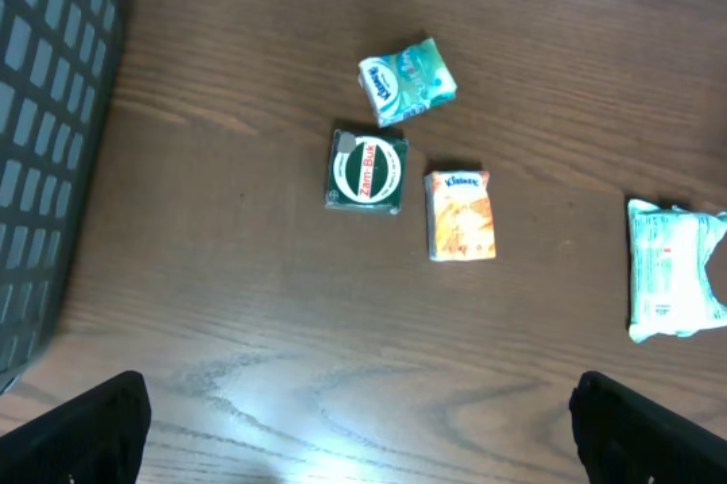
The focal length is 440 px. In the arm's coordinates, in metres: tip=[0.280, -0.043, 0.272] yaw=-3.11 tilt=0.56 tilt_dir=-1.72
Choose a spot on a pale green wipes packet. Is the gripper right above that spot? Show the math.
Pale green wipes packet: at (675, 236)
Going straight down, the gripper lands at: (317, 313)
Error right in the image ≈ 0.312 m
Error up in the image ≈ 0.069 m
Image right, in the arm's axes = (cos(yaw), sin(yaw)) = (cos(-3.11), sin(-3.11)) = (-1.000, -0.032)
Image up, in the arm's axes = (-sin(yaw), cos(yaw)) = (0.032, -1.000)
Move = error right × image right + error up × image up = 0.312 × (-1.000, -0.032) + 0.069 × (0.032, -1.000) = (-0.310, -0.079) m
Target = tip + move = (0.280, -0.043) + (-0.310, -0.079) = (-0.030, -0.122) m
Distance to move = √((-0.310)² + (-0.079)²) = 0.320 m
Lined up (within 0.02 m)? 0.320 ≥ 0.02, so no
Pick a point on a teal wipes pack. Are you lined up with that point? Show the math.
Teal wipes pack: at (405, 78)
Going straight down, the gripper lands at: (317, 313)
Error right in the image ≈ 0.066 m
Error up in the image ≈ 0.192 m
Image right, in the arm's axes = (cos(yaw), sin(yaw)) = (cos(-3.11), sin(-3.11)) = (-1.000, -0.032)
Image up, in the arm's axes = (-sin(yaw), cos(yaw)) = (0.032, -1.000)
Move = error right × image right + error up × image up = 0.066 × (-1.000, -0.032) + 0.192 × (0.032, -1.000) = (-0.060, -0.194) m
Target = tip + move = (0.280, -0.043) + (-0.060, -0.194) = (0.220, -0.237) m
Distance to move = √((-0.060)² + (-0.194)²) = 0.203 m
Lined up (within 0.02 m)? 0.203 ≥ 0.02, so no
